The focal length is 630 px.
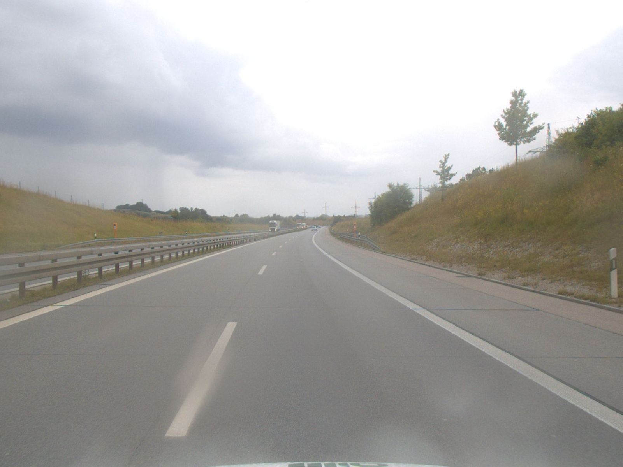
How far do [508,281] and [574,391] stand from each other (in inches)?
527

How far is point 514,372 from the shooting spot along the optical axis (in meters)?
7.09

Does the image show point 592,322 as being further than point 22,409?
Yes

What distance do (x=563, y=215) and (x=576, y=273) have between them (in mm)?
7760

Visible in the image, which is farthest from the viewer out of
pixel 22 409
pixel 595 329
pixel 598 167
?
pixel 598 167

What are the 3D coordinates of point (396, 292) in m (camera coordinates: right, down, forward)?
(2.19, 1.44, 16.20)

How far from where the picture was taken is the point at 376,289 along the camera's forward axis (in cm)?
1689

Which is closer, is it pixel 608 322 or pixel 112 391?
pixel 112 391

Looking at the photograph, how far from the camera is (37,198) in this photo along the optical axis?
78502 mm

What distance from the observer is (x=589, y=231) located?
2131cm

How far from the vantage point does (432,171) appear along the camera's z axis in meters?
64.6

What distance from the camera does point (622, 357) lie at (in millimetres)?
7919

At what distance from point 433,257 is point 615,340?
928 inches

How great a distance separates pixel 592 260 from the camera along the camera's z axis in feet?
60.9

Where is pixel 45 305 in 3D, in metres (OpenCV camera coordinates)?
(-5.27, 1.36, 12.42)

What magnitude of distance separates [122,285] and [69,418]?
41.0ft

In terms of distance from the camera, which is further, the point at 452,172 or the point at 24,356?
the point at 452,172

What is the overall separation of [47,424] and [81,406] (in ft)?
1.51

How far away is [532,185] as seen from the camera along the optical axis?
35.7 meters

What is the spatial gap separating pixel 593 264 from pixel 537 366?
11.9 metres

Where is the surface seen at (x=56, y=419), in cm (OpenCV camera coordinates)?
(-207, 144, 508)

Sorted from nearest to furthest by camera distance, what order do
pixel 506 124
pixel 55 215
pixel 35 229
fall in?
pixel 506 124 → pixel 35 229 → pixel 55 215

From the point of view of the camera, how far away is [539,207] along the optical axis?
94.4 ft
